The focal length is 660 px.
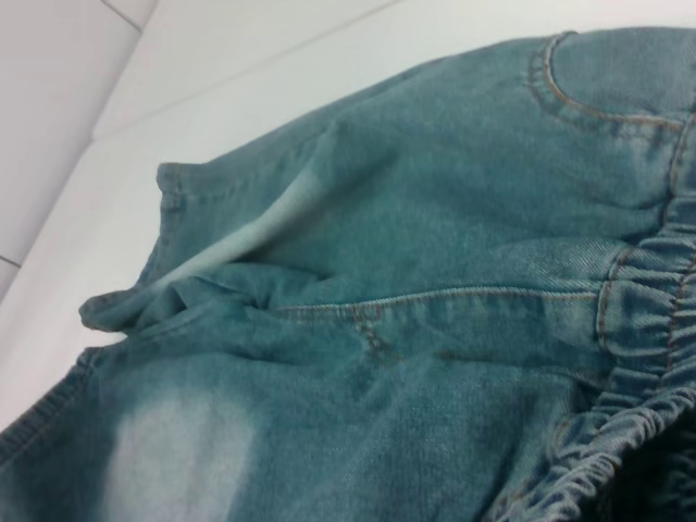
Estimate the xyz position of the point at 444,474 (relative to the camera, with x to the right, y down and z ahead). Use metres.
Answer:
(0.036, 0.085, 0.265)

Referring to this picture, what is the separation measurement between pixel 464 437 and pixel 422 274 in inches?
3.57

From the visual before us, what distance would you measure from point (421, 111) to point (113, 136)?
2.043 ft

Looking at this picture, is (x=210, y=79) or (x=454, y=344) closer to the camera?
(x=454, y=344)

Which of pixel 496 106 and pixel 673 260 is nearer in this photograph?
pixel 673 260

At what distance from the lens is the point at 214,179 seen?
0.555m

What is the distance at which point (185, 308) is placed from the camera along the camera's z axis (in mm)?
449

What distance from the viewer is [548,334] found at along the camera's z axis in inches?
10.33

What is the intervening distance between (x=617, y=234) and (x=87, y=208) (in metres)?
0.683

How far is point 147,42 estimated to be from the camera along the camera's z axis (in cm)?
96.1

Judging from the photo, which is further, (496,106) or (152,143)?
(152,143)

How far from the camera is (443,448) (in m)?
0.269

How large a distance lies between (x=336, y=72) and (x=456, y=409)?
33.0 cm

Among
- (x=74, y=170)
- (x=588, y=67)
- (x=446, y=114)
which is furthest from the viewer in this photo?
(x=74, y=170)

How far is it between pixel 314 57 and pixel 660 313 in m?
0.404

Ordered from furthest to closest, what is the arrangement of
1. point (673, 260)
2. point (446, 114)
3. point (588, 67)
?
point (446, 114), point (588, 67), point (673, 260)

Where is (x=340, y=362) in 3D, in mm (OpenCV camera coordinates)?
(-7, 52, 346)

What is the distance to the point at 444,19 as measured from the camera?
0.450 metres

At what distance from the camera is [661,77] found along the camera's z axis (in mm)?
267

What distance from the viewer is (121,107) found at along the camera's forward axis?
2.943 ft

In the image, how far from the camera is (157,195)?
66.1cm

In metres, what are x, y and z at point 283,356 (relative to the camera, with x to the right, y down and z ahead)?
(-0.041, 0.053, 0.378)

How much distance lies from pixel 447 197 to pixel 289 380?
0.130 meters
